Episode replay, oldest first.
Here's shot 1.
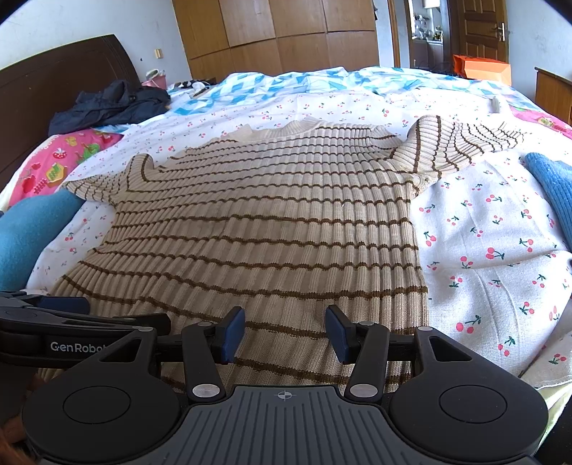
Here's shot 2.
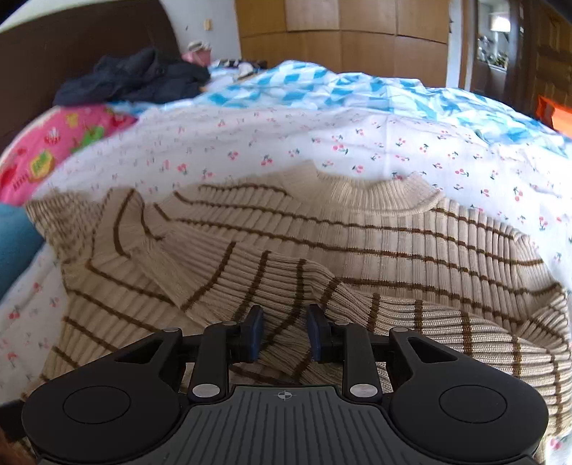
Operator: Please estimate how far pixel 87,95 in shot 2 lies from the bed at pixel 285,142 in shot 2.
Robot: 23.5 inches
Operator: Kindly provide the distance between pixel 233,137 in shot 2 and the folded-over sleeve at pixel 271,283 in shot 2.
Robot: 11.7 inches
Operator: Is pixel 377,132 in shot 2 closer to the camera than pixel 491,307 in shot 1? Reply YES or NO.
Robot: NO
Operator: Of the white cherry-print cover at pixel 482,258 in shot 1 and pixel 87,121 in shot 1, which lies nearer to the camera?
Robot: the white cherry-print cover at pixel 482,258 in shot 1
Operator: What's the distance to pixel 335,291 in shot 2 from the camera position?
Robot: 5.8 inches
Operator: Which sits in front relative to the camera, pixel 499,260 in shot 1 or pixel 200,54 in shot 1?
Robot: pixel 499,260 in shot 1
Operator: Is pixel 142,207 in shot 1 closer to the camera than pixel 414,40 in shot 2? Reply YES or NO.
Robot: YES
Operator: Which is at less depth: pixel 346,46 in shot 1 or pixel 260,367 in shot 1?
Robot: pixel 260,367 in shot 1
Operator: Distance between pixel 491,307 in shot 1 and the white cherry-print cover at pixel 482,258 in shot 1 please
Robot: 2.5 inches
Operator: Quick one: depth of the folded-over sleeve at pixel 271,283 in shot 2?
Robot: 6.5 inches
